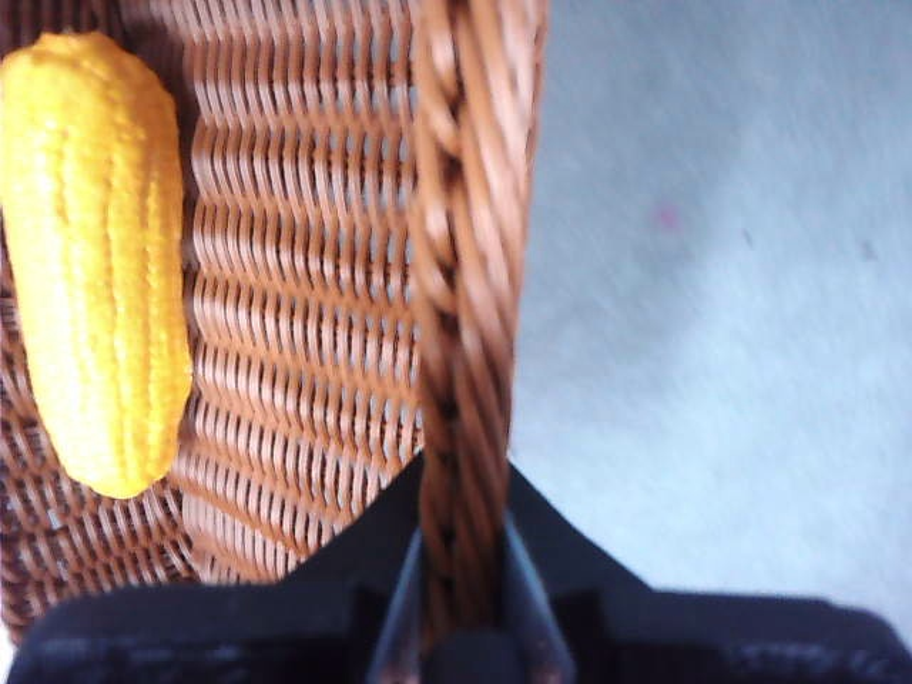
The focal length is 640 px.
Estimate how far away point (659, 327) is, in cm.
30.7
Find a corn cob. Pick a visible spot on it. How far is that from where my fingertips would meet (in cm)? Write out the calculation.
Where the fingertips would meet: at (466, 463), depth ≈ 13.4 cm
Corn cob: at (99, 257), depth ≈ 18.3 cm
Ahead = object depth - fingertip depth = 18.3 - 13.4 = 4.9 cm
Right of the fingertips ≈ -10.4 cm
Down from the fingertips ≈ -4.9 cm
Straight-line distance = √(ahead² + right² + down²) = √(4.9² + (-10.4)² + (-4.9)²) = 12.5 cm
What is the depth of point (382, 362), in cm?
17.6
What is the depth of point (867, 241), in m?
0.293
